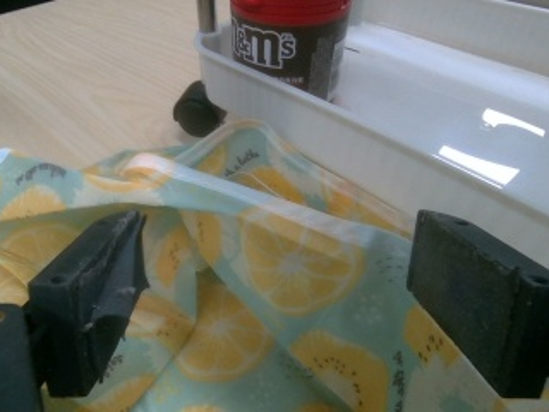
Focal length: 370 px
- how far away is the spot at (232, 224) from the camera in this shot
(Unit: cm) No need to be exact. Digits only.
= 13
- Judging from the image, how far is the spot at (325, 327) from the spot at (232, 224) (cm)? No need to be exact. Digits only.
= 5
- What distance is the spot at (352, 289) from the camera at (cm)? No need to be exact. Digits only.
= 13
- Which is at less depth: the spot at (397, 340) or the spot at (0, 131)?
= spot at (397, 340)
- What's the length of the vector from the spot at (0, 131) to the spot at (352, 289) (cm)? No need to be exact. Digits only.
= 30
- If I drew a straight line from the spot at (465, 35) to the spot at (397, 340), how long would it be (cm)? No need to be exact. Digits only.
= 28
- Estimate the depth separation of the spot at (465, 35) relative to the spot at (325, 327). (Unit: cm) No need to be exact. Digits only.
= 17
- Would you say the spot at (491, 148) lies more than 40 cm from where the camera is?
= No.
